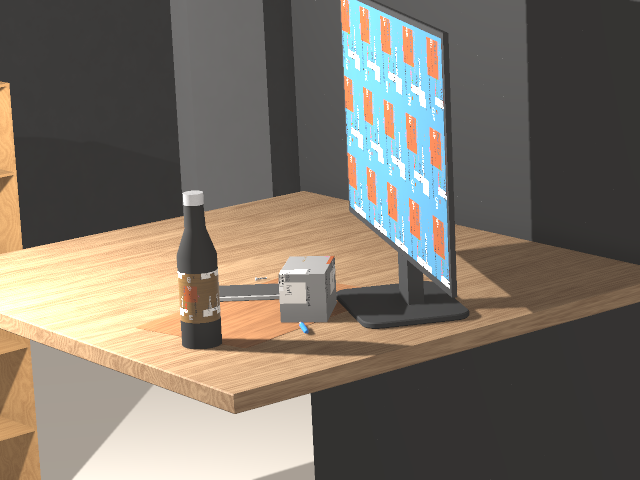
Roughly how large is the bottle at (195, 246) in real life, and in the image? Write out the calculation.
True size ≈ 23.6 cm
Opposite edges: (192, 191), (202, 348)
Size in the image = √((202 − 192)² + (348 − 191)²) = 157 px
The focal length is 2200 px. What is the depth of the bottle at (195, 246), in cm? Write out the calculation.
Distance = focal length × true size ÷ size in the image = 2200 × 23.6 ÷ 157 = 330.7 cm
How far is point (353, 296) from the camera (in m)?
3.48
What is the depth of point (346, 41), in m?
3.60
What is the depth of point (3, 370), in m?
4.61
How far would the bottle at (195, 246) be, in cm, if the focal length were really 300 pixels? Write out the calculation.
Distance = focal length × true size ÷ size in the image = 300 × 23.6 ÷ 157 = 45.1 cm
